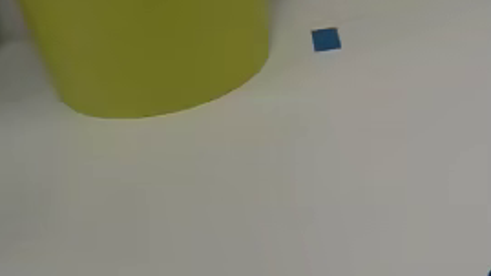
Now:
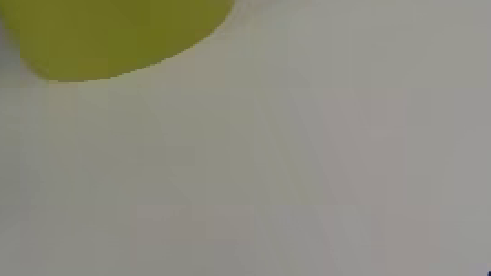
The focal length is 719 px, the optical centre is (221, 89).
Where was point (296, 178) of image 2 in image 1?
[323, 249]
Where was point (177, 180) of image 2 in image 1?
[203, 236]
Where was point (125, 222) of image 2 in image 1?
[147, 274]
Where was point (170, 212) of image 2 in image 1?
[193, 270]
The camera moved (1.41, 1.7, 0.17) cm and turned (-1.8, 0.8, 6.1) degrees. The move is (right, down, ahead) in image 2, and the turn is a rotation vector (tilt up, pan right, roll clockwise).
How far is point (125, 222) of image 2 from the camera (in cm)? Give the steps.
Match in image 1: (147, 274)
Lens distortion: small
With the camera's turn undone = (147, 274) rotated by (1.8, -0.8, -6.1) degrees = (156, 258)
Disparity in y = 258 - 222 = 36 px
Pixels from centre = 258 - 89 = 169 px
Depth = (focal length · move down - pixels from centre · move ahead) / disparity = (719 · 1.7 - 169 · 0.17) / 36 = (1222.3 - 28.73) / 36 = 1193.57 / 36 = 33.2 cm
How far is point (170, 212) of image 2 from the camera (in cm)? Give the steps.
Match in image 1: (193, 270)
Lens distortion: small
With the camera's turn undone = (193, 270) rotated by (1.8, -0.8, -6.1) degrees = (201, 249)
Disparity in y = 249 - 212 = 37 px
Pixels from centre = 249 - 89 = 160 px
Depth = (focal length · move down - pixels from centre · move ahead) / disparity = (719 · 1.7 - 160 · 0.17) / 37 = (1222.3 - 27.2) / 37 = 1195.1 / 37 = 32.3 cm
